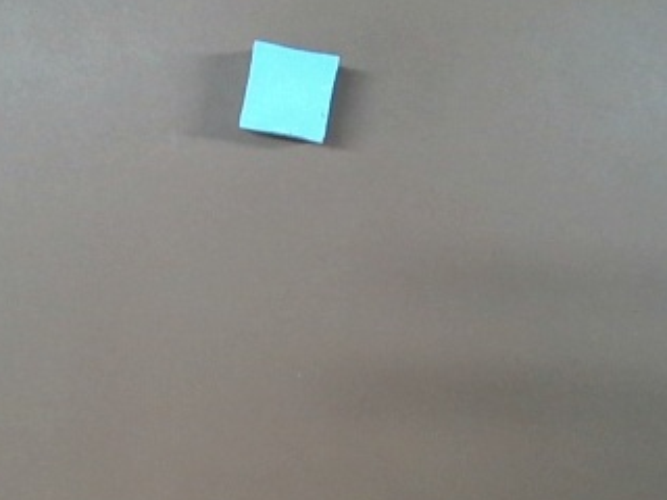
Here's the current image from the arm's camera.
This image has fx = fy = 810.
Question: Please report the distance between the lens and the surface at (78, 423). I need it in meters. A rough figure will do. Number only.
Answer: 0.64

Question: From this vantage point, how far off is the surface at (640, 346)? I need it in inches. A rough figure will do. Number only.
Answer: 26

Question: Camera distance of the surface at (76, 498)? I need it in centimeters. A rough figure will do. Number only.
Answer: 64

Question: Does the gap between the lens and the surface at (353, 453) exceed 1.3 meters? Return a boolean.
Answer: False

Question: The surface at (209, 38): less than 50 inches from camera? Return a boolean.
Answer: True

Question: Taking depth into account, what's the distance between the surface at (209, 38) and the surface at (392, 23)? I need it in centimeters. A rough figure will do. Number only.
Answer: 14

